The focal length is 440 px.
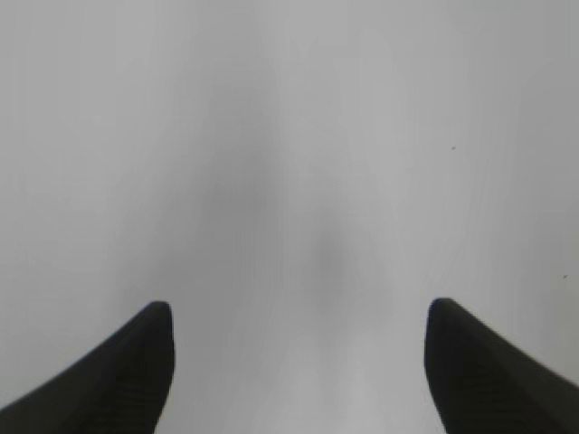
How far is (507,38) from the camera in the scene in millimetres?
299

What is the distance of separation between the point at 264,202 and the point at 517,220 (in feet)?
0.500

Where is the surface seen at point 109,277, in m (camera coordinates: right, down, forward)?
(-0.109, 0.045, 0.271)

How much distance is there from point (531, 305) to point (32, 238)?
300 mm

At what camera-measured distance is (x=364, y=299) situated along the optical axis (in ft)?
0.840

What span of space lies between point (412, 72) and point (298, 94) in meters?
0.076

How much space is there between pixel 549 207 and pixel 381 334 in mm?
127

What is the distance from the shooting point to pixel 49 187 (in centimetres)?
29.2

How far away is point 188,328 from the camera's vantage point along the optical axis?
0.851 ft

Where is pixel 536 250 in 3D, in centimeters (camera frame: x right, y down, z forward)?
(14.3, 2.8, 26.0)

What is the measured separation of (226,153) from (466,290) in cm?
16.7

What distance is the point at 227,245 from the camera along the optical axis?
27.1cm

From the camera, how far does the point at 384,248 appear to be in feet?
0.864

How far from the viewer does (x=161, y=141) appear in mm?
295

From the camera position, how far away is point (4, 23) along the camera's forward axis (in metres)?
0.324

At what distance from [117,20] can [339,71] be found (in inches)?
6.54

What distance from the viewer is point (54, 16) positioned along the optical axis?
324 mm

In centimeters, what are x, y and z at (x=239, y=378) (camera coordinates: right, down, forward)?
(-2.8, 9.8, 25.0)
